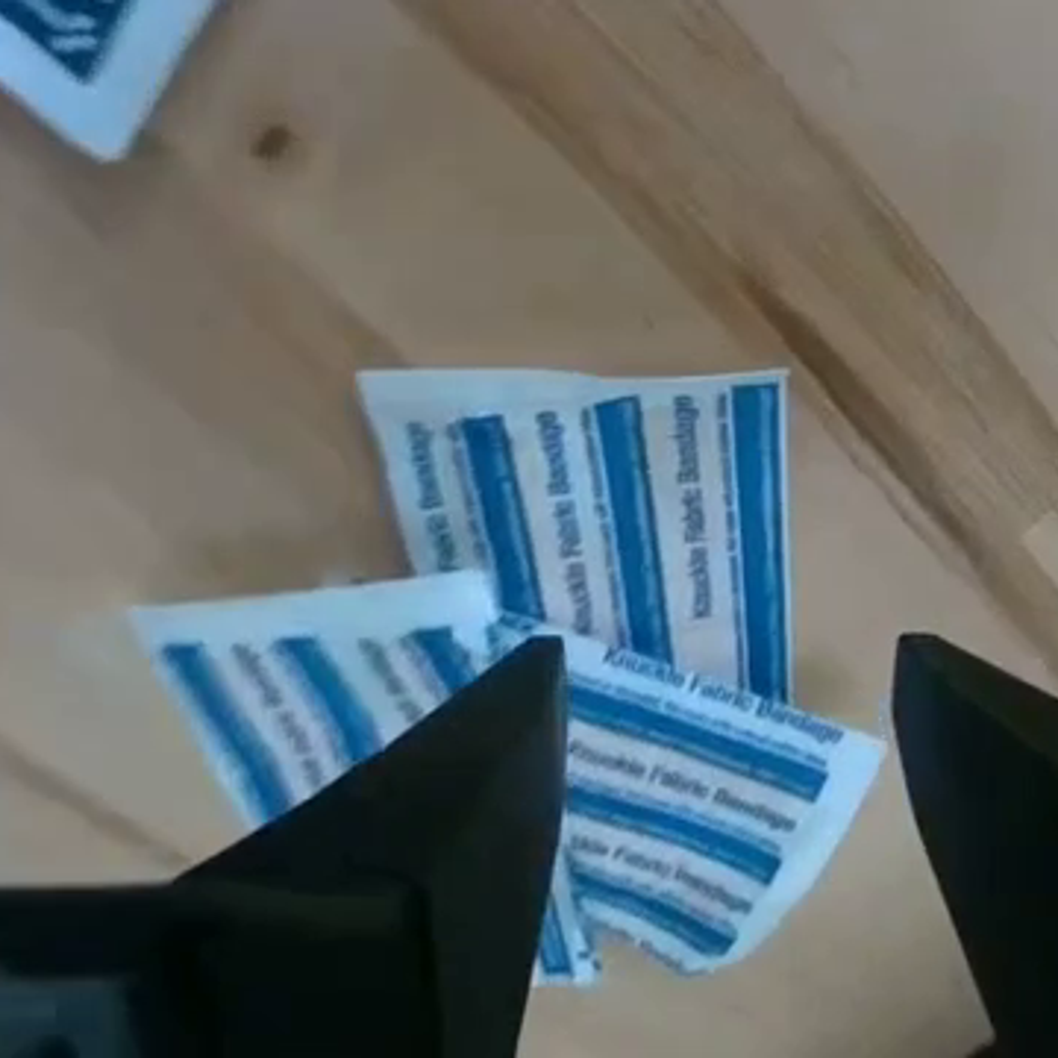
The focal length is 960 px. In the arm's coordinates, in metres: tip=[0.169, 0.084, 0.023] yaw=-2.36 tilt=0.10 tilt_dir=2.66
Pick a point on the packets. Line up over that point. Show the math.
Packets: pixel (606, 559)
Going straight down, the gripper lands at: (729, 553)
Gap right in the image ≈ -0.018 m
Gap up in the image ≈ 0.001 m
Image right, in the arm's axes = (cos(yaw), sin(yaw)) = (cos(-2.36), sin(-2.36)) = (-0.710, -0.704)
Image up, in the arm's axes = (-sin(yaw), cos(yaw)) = (0.704, -0.710)
Move = gap right · image right + gap up · image up = -0.018 · (-0.710, -0.704) + 0.001 · (0.704, -0.710) = (0.013, 0.012) m
Target = tip + move = (0.169, 0.084) + (0.013, 0.012) = (0.182, 0.096) m
Distance to move = √(0.013² + 0.012²) = 0.018 m
Lined up before the move (within 0.02 m)? 0.018 < 0.02, so yes
